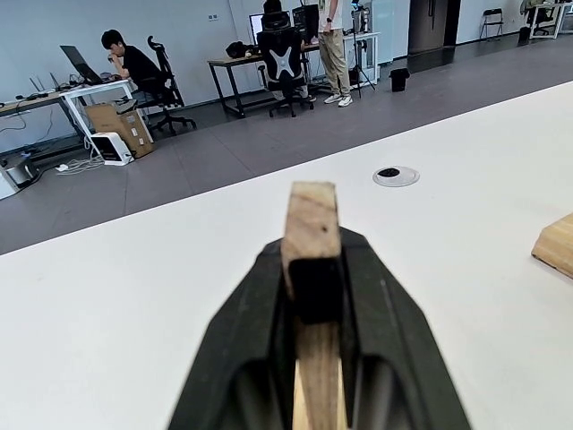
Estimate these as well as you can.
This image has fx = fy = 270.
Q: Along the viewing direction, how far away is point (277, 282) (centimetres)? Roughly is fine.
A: ~7 centimetres
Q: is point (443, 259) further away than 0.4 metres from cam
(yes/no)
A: No
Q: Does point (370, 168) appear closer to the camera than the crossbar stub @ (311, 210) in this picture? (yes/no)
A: No
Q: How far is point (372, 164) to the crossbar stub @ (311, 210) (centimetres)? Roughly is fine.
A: ~34 centimetres
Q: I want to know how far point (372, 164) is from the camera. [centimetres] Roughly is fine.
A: ~39 centimetres
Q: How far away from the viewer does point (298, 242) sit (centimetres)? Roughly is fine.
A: ~7 centimetres
